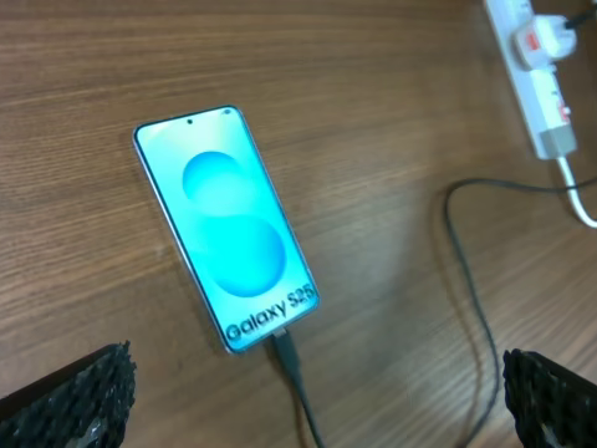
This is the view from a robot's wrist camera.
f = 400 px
When painting this scene from back to front, would the white plug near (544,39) be painted after the phone?

no

If tape were laid horizontally from the left edge of the picture, which would it reach using less tape, the phone or the white plug?

the phone

Knock the white plug into the phone: which way does the phone go on camera, left or right?

left

